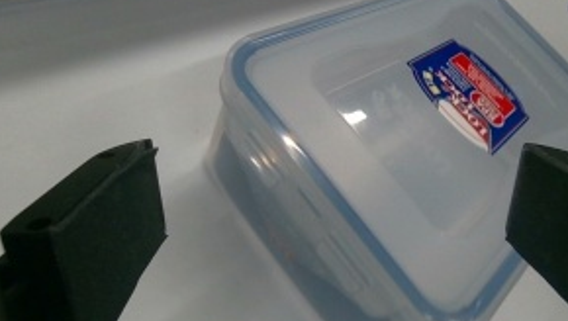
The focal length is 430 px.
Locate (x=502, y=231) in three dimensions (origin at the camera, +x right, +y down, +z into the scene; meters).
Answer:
(0.079, 0.026, 0.148)

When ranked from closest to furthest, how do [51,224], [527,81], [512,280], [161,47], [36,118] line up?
[51,224], [512,280], [36,118], [527,81], [161,47]

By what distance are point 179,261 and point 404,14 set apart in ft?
0.480

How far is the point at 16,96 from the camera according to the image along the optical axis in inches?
7.27

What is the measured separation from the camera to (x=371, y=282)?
12.7 centimetres

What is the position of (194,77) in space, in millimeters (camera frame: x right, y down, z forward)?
(-46, -43, 225)

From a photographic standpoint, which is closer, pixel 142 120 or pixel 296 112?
pixel 296 112

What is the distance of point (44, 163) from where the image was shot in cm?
17.4

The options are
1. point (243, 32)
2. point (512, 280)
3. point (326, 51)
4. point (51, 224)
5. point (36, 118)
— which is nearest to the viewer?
point (51, 224)

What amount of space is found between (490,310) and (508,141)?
0.075 m

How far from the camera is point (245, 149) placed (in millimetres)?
146

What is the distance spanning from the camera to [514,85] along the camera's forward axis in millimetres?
197

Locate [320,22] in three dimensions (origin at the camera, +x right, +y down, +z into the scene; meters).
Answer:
(0.015, -0.054, 0.169)

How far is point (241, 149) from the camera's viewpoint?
148 millimetres

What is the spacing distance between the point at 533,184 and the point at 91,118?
0.174 meters

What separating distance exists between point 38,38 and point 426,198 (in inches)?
7.32

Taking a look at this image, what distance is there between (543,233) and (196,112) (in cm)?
16.6

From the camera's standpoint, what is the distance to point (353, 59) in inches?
6.43

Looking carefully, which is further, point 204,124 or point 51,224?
point 204,124

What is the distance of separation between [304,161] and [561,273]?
75 mm

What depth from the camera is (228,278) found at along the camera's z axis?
0.175 metres

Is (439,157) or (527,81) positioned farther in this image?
(527,81)

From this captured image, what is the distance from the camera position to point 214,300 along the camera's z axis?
16.8 cm
